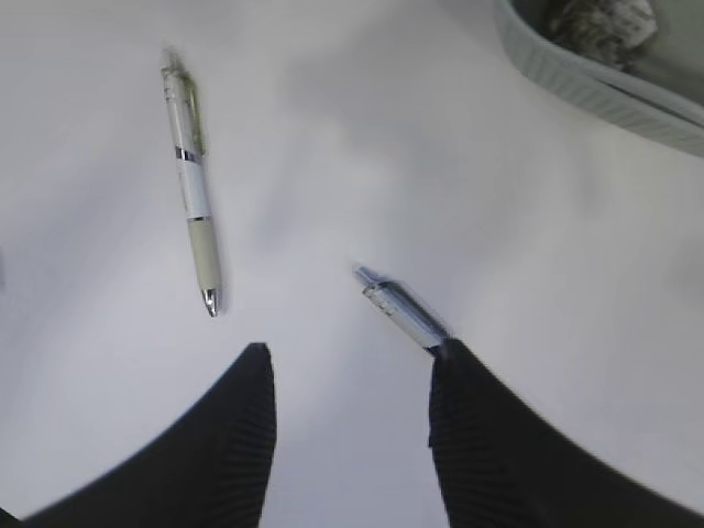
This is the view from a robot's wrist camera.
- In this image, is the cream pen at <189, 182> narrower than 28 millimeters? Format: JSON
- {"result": true}
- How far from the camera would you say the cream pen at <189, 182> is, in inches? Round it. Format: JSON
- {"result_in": 12}
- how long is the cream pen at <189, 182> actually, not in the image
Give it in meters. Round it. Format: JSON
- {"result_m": 0.15}
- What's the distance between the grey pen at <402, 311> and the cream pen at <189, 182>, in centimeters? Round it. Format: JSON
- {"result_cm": 14}
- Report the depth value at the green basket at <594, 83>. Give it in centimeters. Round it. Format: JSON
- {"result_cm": 19}
